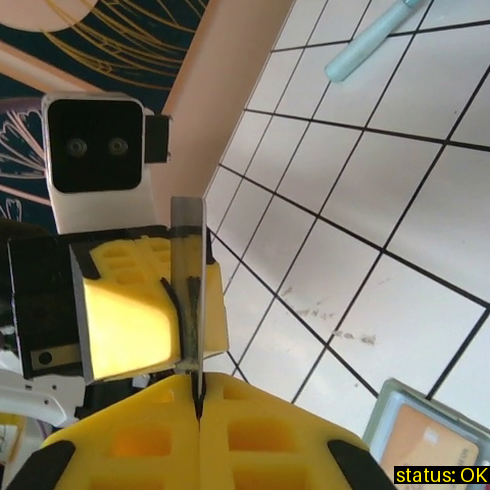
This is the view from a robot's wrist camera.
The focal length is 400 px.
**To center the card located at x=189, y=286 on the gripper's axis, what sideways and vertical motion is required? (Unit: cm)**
Approximately 0.2 cm to the left and 1.8 cm up.

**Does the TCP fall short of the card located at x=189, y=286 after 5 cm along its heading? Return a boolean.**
False

